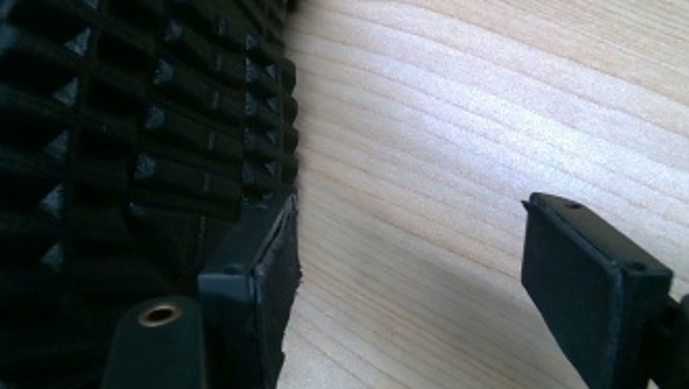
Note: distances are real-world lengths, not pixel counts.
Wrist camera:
The direct distance between point (247, 199) and point (520, 383) works out to 92 millimeters.
The real-world distance between point (383, 118) and point (257, 305) is approximately 99 millimeters.
Point (466, 83) lies at a distance from point (505, 249) of about 57 millimeters.
The distance between the lens and point (505, 249) is 134 millimeters.
Point (383, 118) is at a depth of 152 millimeters.
The image puts point (466, 83) at a depth of 149 millimeters.
